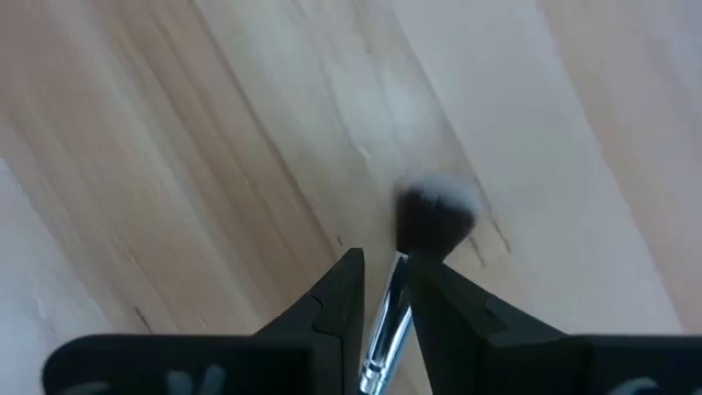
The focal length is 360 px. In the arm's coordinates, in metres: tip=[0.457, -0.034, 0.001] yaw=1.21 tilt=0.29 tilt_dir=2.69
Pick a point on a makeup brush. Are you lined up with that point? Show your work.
Makeup brush: at (421, 236)
Where the gripper would land: (383, 252)
Error right in the picture ≈ 0.013 m
Error up in the picture ≈ 0.006 m
Picture right, in the arm's axes = (cos(yaw), sin(yaw)) = (cos(1.21), sin(1.21)) = (0.353, 0.936)
Picture up, in the arm's axes = (-sin(yaw), cos(yaw)) = (-0.936, 0.353)
Move = error right × picture right + error up × picture up = 0.013 × (0.353, 0.936) + 0.006 × (-0.936, 0.353) = (-0.001, 0.014) m
Goal = tip + move = (0.457, -0.034) + (-0.001, 0.014) = (0.456, -0.020) m
Length of the move = √((-0.001)² + 0.014²) = 0.014 m
Lined up (within 0.02 m)? 0.014 < 0.02, so yes
